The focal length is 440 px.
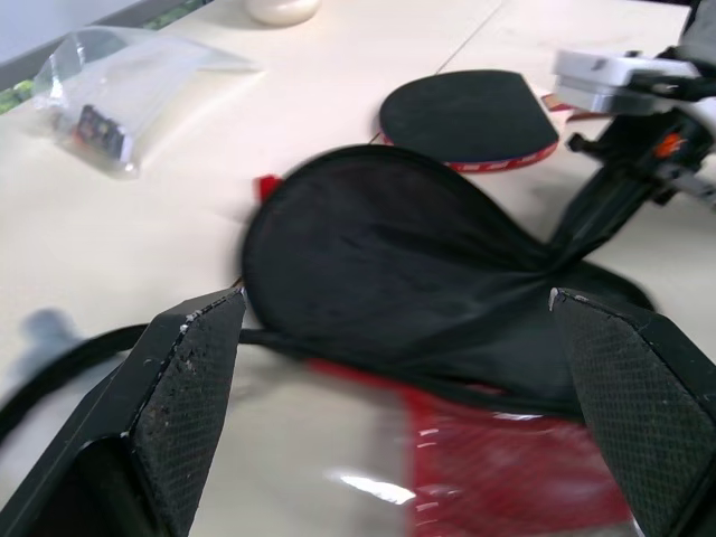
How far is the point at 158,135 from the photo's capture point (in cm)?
42.6

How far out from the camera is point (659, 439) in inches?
2.59

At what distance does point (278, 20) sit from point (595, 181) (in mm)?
482

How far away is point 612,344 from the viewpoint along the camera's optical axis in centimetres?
7.8

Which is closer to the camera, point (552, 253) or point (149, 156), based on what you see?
point (552, 253)

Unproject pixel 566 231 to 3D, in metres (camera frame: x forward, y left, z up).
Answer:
(0.256, -0.122, 0.024)

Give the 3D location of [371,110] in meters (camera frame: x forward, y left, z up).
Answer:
(0.434, -0.015, 0.160)

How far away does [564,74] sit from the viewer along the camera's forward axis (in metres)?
0.214

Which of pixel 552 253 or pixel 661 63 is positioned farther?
pixel 552 253

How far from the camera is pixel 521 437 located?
0.213 meters

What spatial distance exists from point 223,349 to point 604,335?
72 mm

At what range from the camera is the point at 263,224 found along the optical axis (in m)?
0.309

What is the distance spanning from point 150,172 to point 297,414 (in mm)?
272

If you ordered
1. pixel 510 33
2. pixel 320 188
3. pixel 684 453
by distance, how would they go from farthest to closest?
1. pixel 510 33
2. pixel 320 188
3. pixel 684 453

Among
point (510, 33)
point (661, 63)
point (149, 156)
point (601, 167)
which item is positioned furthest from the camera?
point (510, 33)

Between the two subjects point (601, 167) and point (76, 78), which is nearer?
point (601, 167)

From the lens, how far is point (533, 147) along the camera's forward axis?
0.361m

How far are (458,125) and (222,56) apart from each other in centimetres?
28.2

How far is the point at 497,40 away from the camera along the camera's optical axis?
1.691 feet

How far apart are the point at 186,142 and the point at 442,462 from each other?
0.359 meters

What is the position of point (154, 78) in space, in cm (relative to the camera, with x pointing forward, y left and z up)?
(44.5, 20.6, 19.8)

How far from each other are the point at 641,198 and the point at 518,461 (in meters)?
0.153

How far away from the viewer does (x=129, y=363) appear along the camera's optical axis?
6.5cm
